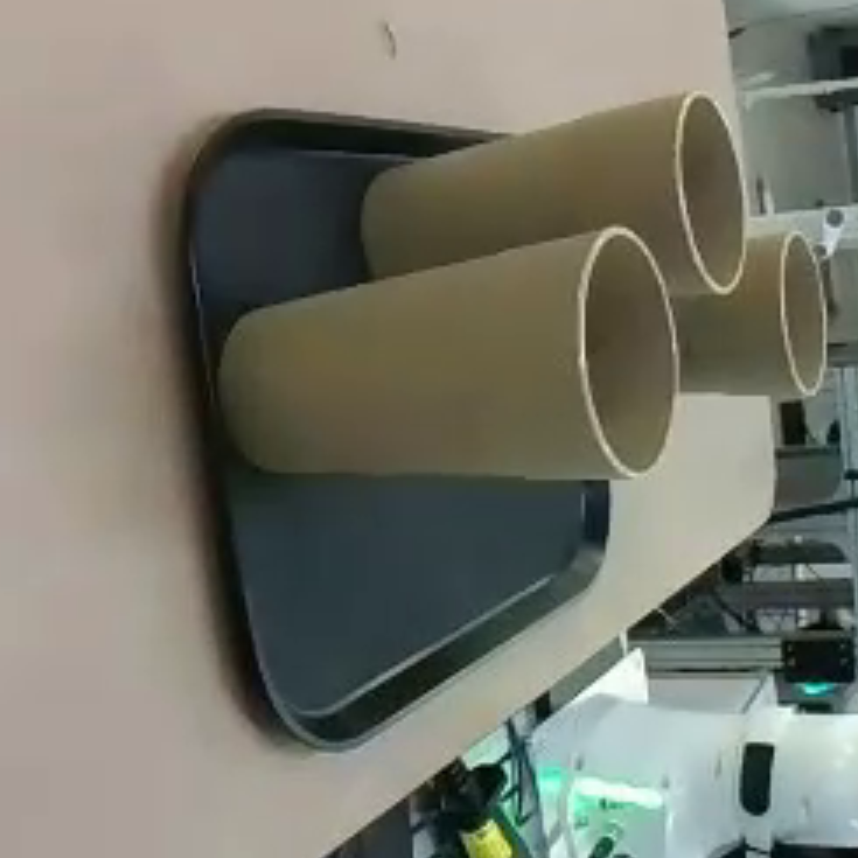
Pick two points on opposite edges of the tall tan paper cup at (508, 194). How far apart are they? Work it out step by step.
True span ≈ 16.2 cm
Edges: (369, 194), (740, 194)
Apparent span = 740 - 369 = 371 px
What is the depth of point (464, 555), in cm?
62.6
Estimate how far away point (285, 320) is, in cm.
44.8
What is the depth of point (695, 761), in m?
1.017
